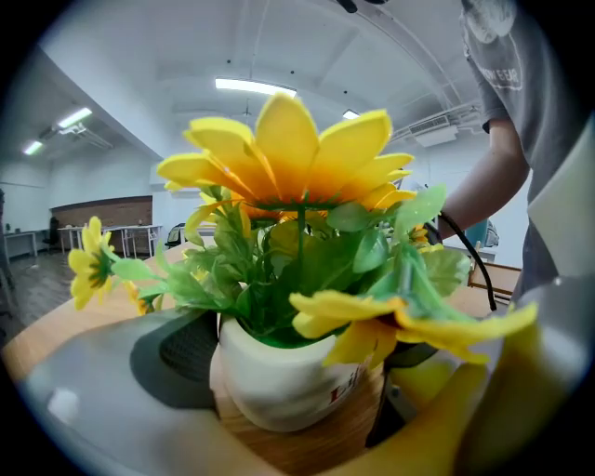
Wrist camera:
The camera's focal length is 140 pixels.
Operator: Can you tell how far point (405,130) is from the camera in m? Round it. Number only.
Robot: 2.4
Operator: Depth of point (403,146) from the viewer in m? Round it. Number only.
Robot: 3.0
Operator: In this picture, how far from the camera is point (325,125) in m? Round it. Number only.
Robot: 2.9
